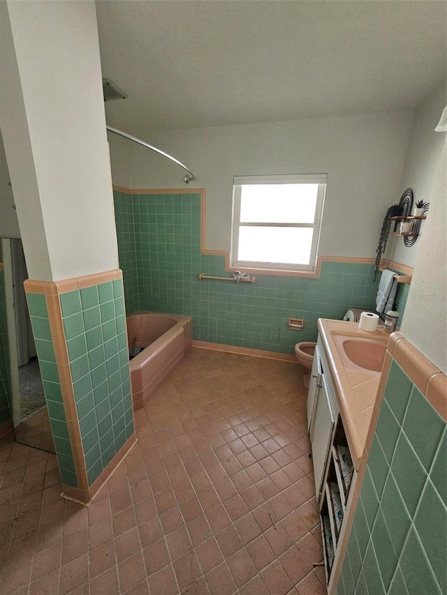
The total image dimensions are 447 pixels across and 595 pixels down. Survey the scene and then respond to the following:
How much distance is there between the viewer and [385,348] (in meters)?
1.49

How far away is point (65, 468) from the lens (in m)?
1.19

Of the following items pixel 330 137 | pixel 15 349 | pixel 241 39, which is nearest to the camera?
pixel 241 39

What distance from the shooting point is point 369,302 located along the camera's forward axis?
2.32 meters

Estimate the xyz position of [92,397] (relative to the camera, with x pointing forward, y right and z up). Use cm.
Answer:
(118, -69, -53)

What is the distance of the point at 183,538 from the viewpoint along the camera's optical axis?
3.60ft

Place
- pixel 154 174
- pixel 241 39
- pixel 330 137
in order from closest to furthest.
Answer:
pixel 241 39 < pixel 330 137 < pixel 154 174

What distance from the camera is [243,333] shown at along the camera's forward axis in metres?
2.75

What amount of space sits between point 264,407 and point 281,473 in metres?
0.57

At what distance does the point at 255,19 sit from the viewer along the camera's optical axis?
1.14 metres

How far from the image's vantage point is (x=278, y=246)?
2.55m

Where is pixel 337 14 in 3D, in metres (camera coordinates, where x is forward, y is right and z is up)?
(1.10, 0.56, 1.38)

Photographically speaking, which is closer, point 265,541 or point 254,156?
point 265,541

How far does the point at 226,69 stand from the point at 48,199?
1.44 meters

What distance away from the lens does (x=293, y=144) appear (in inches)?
85.3

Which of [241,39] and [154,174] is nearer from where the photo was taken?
[241,39]

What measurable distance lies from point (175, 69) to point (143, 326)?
2439mm

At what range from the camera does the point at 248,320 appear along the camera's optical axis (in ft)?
8.85

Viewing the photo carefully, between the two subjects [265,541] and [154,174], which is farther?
[154,174]

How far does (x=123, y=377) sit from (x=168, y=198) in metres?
2.01

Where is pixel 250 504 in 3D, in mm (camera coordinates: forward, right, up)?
(1244, 148, -1142)

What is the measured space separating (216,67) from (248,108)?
55cm

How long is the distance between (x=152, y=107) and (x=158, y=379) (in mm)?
2437
